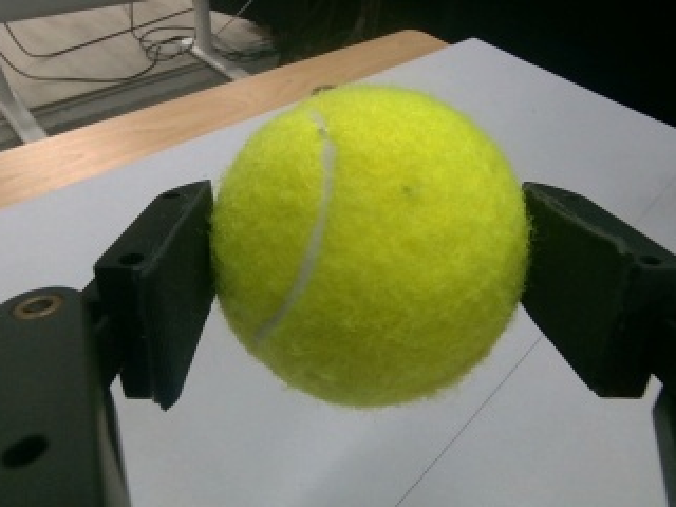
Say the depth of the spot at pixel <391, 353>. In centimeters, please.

The spot at pixel <391, 353> is at a depth of 6.8 cm.

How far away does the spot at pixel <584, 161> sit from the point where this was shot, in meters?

From the viewpoint of this photo, the spot at pixel <584, 161> is 0.436 m away.

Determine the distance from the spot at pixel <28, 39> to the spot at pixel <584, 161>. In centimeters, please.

In the real scene, the spot at pixel <28, 39> and the spot at pixel <584, 161> are separated by 231.1 cm, point to point.

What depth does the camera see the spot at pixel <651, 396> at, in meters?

Relative to the camera, the spot at pixel <651, 396> sits at a depth of 0.262 m.

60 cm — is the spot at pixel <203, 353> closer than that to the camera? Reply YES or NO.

YES.

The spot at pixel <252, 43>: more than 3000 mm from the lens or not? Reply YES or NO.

NO.

